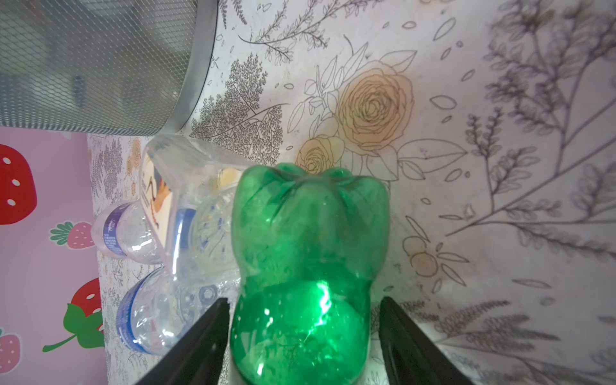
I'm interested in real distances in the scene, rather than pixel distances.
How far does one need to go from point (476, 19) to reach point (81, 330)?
857 mm

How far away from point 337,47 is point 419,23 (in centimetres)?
4.1

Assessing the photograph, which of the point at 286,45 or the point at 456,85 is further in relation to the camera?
the point at 286,45

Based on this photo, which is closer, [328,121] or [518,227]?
[518,227]

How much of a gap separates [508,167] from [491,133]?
0.013m

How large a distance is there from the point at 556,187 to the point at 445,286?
0.163 feet

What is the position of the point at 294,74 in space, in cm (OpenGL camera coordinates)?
(-0.6, 6.7, -13.8)

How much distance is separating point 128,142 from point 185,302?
347mm

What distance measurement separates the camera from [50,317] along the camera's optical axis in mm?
501

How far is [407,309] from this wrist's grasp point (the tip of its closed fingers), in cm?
4.9

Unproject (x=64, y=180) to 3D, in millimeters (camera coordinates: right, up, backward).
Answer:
(-630, 18, -567)

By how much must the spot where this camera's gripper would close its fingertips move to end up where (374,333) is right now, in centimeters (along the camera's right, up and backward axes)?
(3.7, -1.9, -1.6)

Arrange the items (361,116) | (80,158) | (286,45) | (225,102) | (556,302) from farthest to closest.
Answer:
(80,158) > (225,102) > (286,45) > (361,116) > (556,302)

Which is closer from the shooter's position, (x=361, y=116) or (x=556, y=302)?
(x=556, y=302)

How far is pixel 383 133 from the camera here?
10.5cm

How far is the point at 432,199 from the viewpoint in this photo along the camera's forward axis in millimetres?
93

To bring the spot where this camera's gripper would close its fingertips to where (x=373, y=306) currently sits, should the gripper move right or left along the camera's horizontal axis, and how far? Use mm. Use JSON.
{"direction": "right", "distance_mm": 36}

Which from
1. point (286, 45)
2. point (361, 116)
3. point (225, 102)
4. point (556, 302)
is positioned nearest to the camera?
point (556, 302)

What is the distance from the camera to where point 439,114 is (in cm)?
9.1

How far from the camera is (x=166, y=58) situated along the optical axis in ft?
0.577

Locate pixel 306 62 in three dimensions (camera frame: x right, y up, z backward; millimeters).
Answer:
(1, 72, -132)

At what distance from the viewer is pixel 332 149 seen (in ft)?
0.400

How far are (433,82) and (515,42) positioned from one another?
26 mm

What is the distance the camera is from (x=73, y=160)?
0.590 meters

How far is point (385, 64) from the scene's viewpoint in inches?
4.07

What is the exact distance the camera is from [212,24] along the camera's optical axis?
185 mm

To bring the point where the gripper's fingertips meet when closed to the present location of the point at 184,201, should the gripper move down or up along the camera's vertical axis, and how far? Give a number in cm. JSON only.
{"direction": "up", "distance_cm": 4.5}
